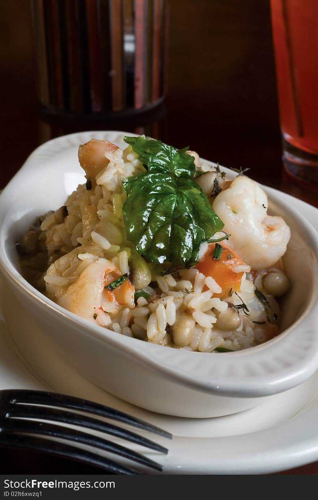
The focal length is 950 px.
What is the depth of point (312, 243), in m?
0.375
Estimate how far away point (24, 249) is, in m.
0.398
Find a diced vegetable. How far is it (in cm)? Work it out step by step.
Position in the image: (222, 269)
Edges: (210, 243), (233, 292)
Size in the image = sqrt((233 - 210)**2 + (292 - 243)**2) = 54 px
True size ~ 2.1 cm
Distance from the camera = focal length * true size / size in the image = 950 * 2.1 / 54 = 36.9 cm
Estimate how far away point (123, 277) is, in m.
0.349
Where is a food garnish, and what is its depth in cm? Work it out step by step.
Position in the image: (167, 205)
Edges: (149, 138), (182, 266)
Size in the image = sqrt((182 - 149)**2 + (266 - 138)**2) = 132 px
True size ~ 4.9 cm
Distance from the camera = focal length * true size / size in the image = 950 * 4.9 / 132 = 35.3 cm
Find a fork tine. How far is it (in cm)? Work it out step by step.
Position in the image: (82, 407)
Edges: (4, 390), (171, 434)
Size in the image = sqrt((171 - 4)**2 + (434 - 390)**2) = 173 px
True size ~ 5.7 cm
Distance from the camera = focal length * true size / size in the image = 950 * 5.7 / 173 = 31.3 cm
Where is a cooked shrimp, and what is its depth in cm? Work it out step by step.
Position in the image: (251, 223)
Edges: (231, 183), (272, 263)
Size in the image = sqrt((272 - 231)**2 + (263 - 183)**2) = 90 px
True size ~ 3.5 cm
Distance from the camera = focal length * true size / size in the image = 950 * 3.5 / 90 = 36.9 cm
